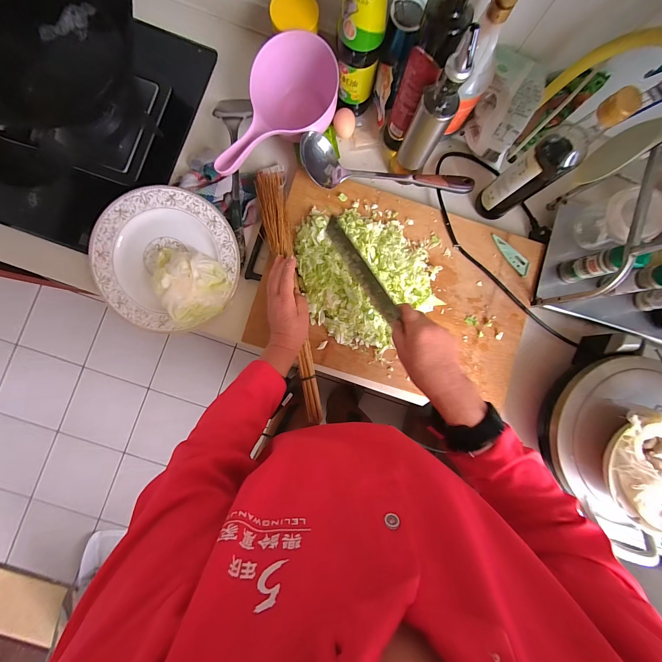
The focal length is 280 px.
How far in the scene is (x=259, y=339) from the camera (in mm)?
499

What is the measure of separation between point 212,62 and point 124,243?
389 mm

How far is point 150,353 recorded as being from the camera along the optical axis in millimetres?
1272

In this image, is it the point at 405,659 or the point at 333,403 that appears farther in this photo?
the point at 333,403

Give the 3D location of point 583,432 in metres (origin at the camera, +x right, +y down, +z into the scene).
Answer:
(0.403, 0.162, 0.448)

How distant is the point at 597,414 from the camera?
441mm

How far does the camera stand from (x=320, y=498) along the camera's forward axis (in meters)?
0.236

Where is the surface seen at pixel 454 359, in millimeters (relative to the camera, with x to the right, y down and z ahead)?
(154, 36, 350)

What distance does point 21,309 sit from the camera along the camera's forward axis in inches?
50.21

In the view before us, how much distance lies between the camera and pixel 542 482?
1.007 feet

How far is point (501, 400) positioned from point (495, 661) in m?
0.438

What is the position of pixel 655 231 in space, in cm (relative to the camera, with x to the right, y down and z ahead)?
(51.4, -15.8, 44.5)

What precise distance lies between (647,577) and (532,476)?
2.161 feet

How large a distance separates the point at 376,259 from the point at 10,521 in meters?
1.911

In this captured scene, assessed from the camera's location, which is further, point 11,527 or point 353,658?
point 11,527

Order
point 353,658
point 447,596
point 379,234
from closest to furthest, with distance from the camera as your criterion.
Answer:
point 353,658, point 447,596, point 379,234

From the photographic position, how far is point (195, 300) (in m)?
0.456

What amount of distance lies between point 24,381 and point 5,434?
246 millimetres

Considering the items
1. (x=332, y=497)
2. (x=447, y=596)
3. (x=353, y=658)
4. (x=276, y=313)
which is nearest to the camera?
(x=353, y=658)

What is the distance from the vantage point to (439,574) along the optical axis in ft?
0.596

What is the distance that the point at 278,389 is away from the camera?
0.402m

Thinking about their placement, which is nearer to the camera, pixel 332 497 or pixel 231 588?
pixel 231 588

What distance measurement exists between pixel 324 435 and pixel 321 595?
5.46 inches
